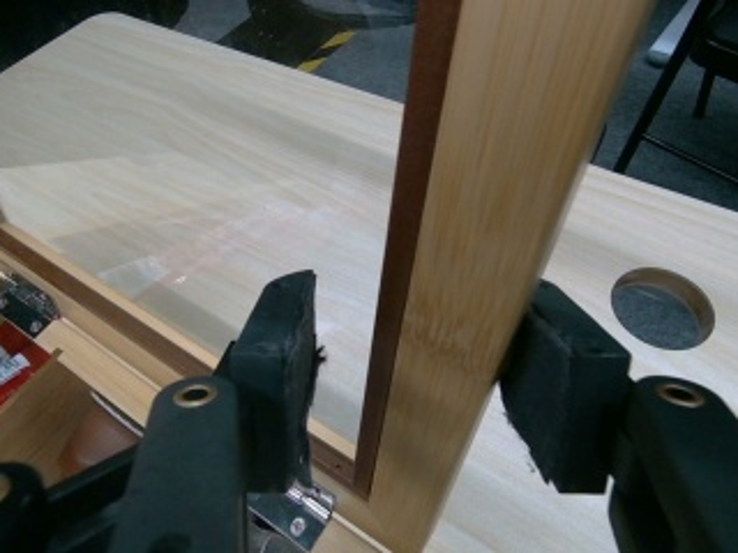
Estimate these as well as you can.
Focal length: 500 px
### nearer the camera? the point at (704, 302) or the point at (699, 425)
the point at (699, 425)

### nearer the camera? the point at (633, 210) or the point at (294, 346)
the point at (294, 346)

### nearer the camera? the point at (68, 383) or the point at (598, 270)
the point at (68, 383)

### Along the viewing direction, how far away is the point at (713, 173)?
~43.3 in

